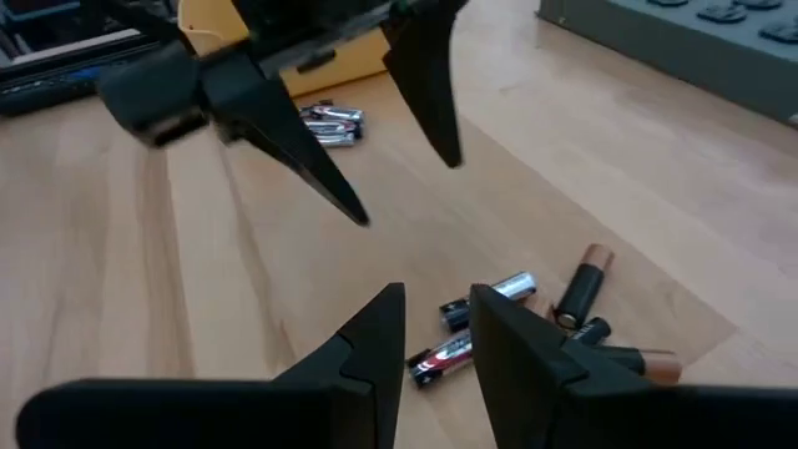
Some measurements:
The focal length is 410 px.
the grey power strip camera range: 12 inches
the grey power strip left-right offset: Right: 9 inches
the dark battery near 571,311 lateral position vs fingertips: Right: 3 inches
